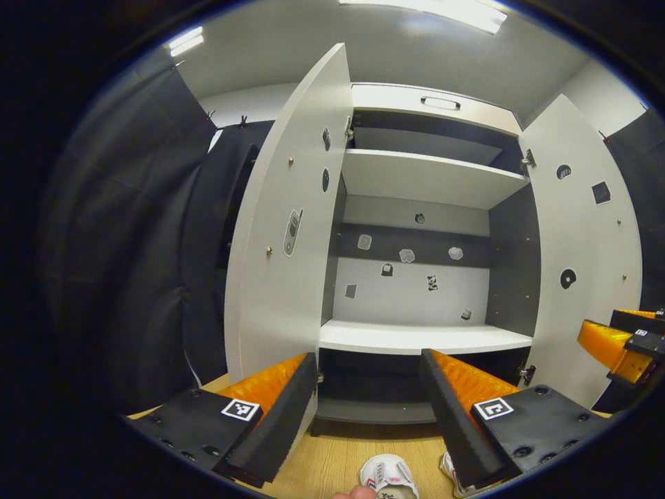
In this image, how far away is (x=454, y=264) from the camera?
618mm

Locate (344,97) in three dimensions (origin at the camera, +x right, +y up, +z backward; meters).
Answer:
(0.009, 0.369, -0.369)

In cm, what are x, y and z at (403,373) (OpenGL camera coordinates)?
(19.7, -42.3, -54.3)

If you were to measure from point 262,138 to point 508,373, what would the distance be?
1.444 meters

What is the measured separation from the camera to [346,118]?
423mm

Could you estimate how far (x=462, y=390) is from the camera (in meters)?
0.075

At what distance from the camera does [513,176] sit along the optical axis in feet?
1.252

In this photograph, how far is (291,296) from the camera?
0.242m

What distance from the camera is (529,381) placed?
241 mm

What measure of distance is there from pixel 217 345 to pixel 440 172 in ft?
3.817

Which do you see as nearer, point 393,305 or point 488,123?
point 488,123

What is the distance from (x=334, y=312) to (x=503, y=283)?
1.729 feet

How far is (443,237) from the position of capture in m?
0.632

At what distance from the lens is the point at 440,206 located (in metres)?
0.644

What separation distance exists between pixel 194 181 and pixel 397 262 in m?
0.996

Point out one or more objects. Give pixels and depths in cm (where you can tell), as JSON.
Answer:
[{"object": "shoe cabinet", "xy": [424, 339], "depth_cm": 40.6}, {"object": "wooden floor", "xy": [334, 450]}]

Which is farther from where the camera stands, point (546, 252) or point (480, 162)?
point (480, 162)
